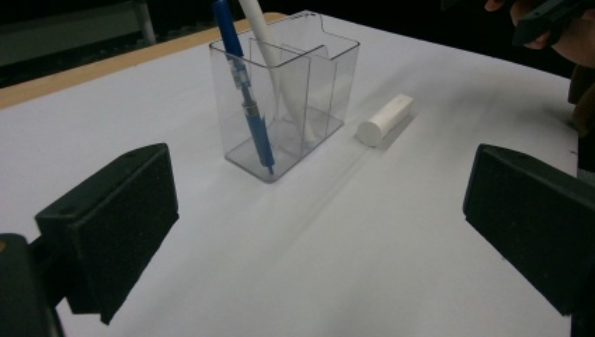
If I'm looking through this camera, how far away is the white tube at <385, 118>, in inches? 11.8 inches
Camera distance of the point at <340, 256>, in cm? 20.9 centimeters
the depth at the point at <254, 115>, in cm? 22.3 centimeters
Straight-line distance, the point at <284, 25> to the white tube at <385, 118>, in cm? 12.9 centimeters
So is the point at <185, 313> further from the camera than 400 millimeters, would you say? nope
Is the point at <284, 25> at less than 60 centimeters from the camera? yep
